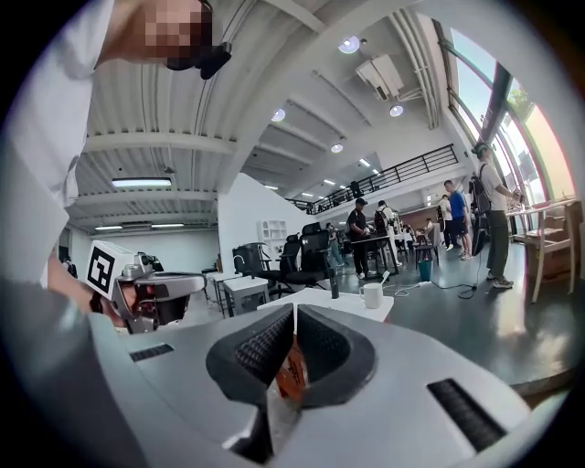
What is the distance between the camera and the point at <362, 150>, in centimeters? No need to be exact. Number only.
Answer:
605
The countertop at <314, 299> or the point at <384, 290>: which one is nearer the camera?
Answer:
countertop at <314, 299>
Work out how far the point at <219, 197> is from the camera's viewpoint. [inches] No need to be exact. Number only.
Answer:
120
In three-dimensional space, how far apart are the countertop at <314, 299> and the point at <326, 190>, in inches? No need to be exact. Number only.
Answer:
379
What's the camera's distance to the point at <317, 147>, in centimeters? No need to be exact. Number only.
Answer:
687
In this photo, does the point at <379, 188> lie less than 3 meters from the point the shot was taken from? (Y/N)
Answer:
N.
